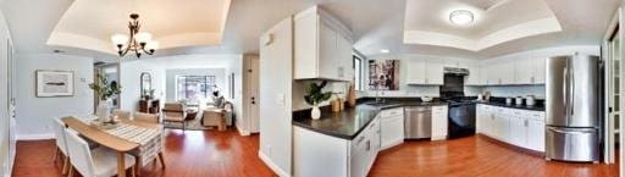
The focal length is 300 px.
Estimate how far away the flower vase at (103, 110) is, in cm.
371.6
